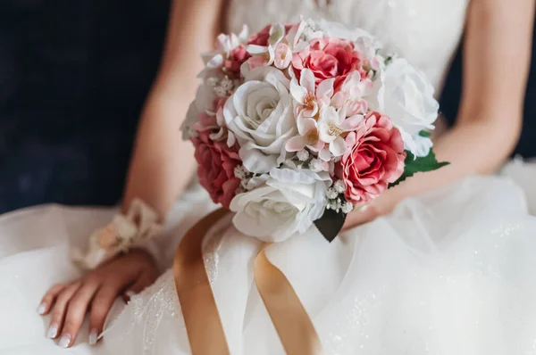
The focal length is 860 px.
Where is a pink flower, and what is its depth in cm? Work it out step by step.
Position in the image: (371, 159)
Edges: (355, 202), (387, 117)
Apparent span = √((387 − 355)² + (202 − 117)²) = 91 px
Physical span ≈ 7.9 cm
Distance from the camera = focal length × physical span ÷ apparent span = 860 × 7.9 ÷ 91 = 74.7 cm
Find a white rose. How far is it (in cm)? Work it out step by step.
Position in the image: (262, 119)
Edges: (260, 173), (263, 67)
Apparent span = √((263 − 260)² + (173 − 67)²) = 106 px
Physical span ≈ 9.3 cm
Distance from the camera = focal length × physical span ÷ apparent span = 860 × 9.3 ÷ 106 = 75.5 cm
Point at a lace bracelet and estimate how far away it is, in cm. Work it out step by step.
Position in the image: (121, 236)
Edges: (74, 262), (157, 215)
Apparent span = √((157 − 74)² + (262 − 215)²) = 95 px
Physical span ≈ 10.6 cm
Distance from the camera = focal length × physical span ÷ apparent span = 860 × 10.6 ÷ 95 = 96.0 cm
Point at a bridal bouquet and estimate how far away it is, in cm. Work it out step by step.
Position in the image: (307, 127)
Edges: (195, 144), (438, 105)
Apparent span = √((438 − 195)² + (144 − 105)²) = 246 px
Physical span ≈ 21.7 cm
Distance from the camera = focal length × physical span ÷ apparent span = 860 × 21.7 ÷ 246 = 75.9 cm
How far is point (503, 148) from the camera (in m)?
1.027
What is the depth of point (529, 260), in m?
0.783
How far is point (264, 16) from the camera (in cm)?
105.4
